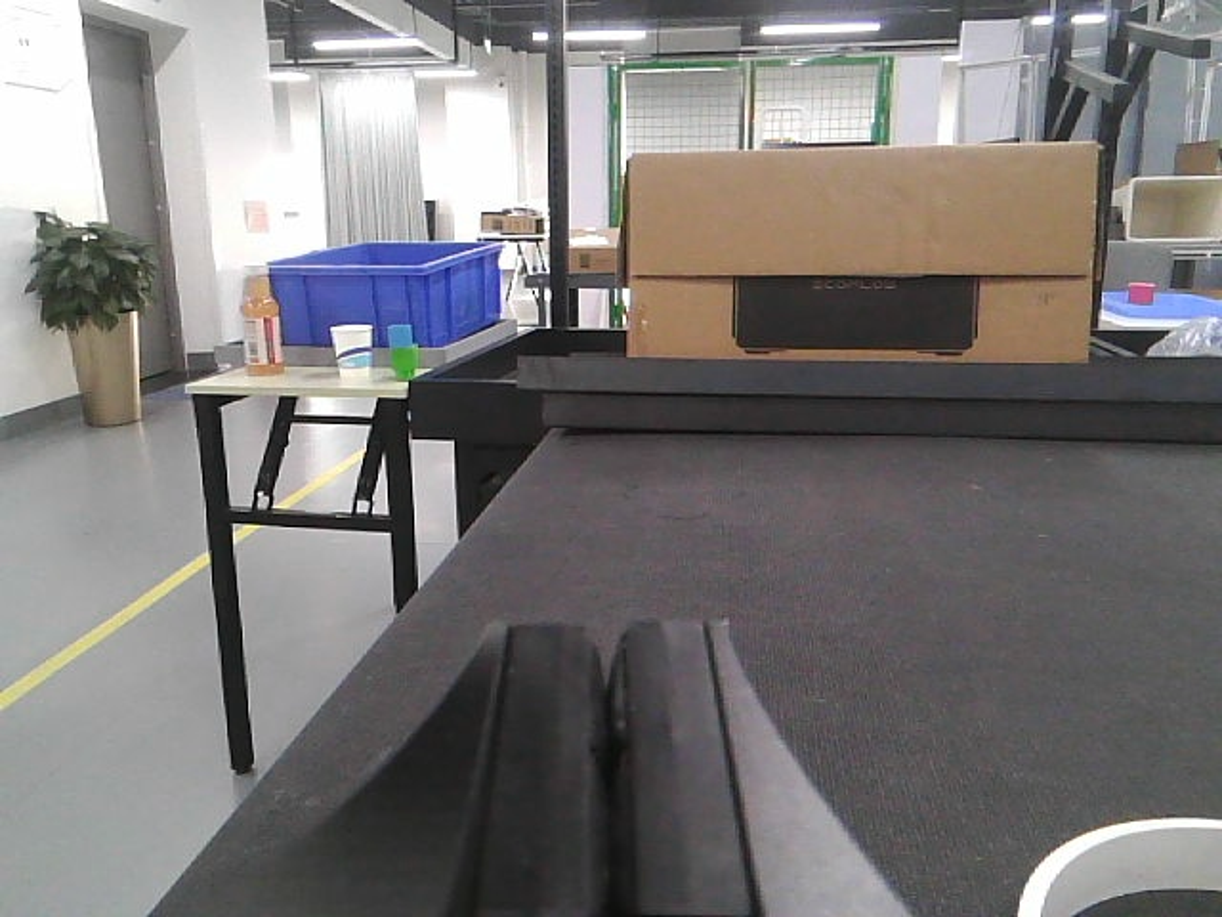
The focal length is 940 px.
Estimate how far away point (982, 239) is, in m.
1.012
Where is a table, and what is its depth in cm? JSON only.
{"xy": [289, 383], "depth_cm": 175.4}
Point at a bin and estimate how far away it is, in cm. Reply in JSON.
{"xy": [384, 291], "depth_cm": 179.1}
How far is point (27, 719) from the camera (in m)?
2.170
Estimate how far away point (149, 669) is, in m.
2.399
